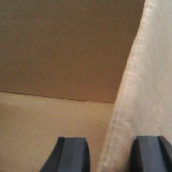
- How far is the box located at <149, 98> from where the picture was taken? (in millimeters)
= 123
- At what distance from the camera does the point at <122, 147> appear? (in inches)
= 3.8
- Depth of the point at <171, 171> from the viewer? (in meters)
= 0.081
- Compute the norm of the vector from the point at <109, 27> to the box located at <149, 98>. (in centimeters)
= 11.5
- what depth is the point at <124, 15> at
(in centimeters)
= 19.6
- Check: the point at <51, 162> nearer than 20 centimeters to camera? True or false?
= True.
